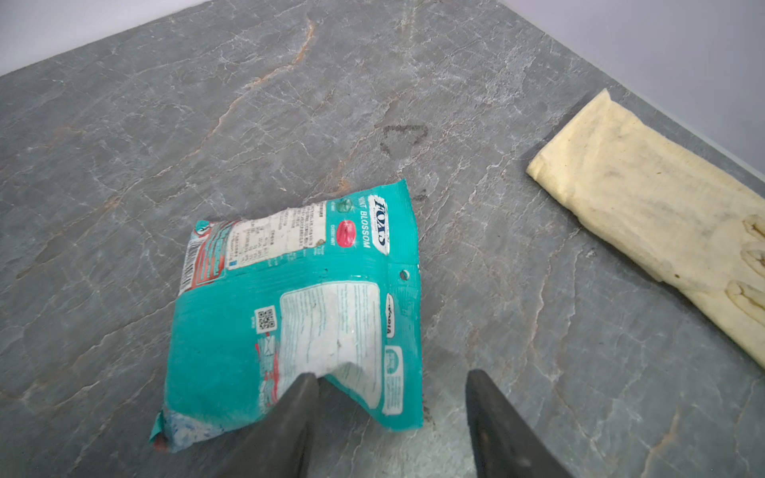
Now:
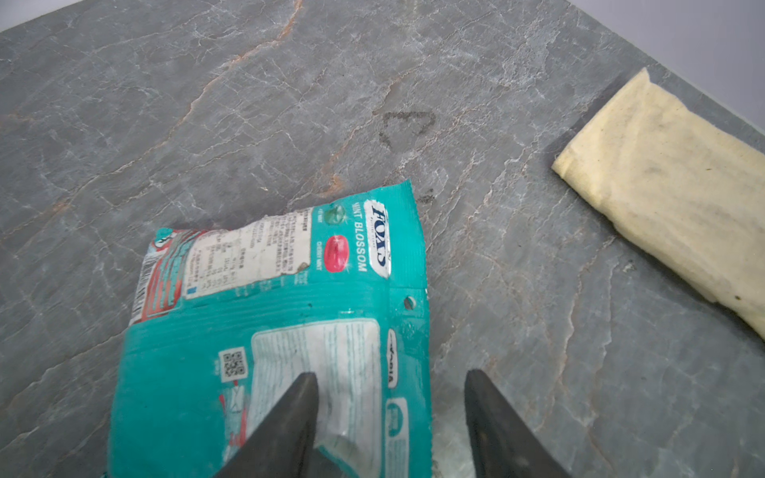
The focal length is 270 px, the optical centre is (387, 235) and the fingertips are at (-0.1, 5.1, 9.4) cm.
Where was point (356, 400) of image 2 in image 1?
[361, 339]
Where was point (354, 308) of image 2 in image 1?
[360, 274]
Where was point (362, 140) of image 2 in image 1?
[365, 149]
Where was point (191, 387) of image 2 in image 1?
[233, 337]
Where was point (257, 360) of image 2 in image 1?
[284, 315]
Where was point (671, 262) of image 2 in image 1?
[624, 248]
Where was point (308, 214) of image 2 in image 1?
[323, 204]
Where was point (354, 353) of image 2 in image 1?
[360, 306]
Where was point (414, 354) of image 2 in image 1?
[408, 315]
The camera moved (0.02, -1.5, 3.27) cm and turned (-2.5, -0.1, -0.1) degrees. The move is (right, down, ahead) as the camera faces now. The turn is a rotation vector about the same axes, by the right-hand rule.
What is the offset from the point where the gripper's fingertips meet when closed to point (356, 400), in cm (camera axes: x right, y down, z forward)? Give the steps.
In image 1: (361, 339)
Lens distortion: small
Without the rotation = (361, 339) rotated by (2.5, 0.1, 0.1) degrees = (362, 326)
Shift in y = 326 - 400 = -74 px
Pixels from centre = 326 - 235 = 91 px
Depth = (focal length * move down - pixels from centre * move ahead) / shift = (270 * (-1.5) - 91 * 3.27) / (-74) = (-405 - 297.57) / (-74) = -702.57 / (-74) = 9.5 cm
Right of the camera: about -1.1 cm
Down from the camera: about 5.5 cm
Offset = (right, down, depth) - fingertips = (-1.1, 5.5, 9.5) - (-0.1, 5.1, 9.4) = (-1.0, 0.4, 0.1) cm
Between the fingers? yes
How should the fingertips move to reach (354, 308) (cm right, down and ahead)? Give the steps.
In image 1: (360, 274)
Lens distortion: small
Without the rotation = (360, 274) rotated by (2.5, 0.1, 0.1) degrees = (361, 262)
Shift in y = 262 - 308 = -46 px
Pixels from centre = 262 - 235 = 27 px
Depth = (focal length * move down - pixels from centre * move ahead) / shift = (270 * (-1.5) - 27 * 3.27) / (-46) = (-405 - 88.29) / (-46) = -493.29 / (-46) = 10.7 cm
Right of the camera: about -1.3 cm
Down from the camera: about 2.7 cm
Offset = (right, down, depth) - fingertips = (-1.3, 2.7, 10.7) - (-0.1, 5.1, 9.4) = (-1.2, -2.4, 1.3) cm
Between the fingers? no
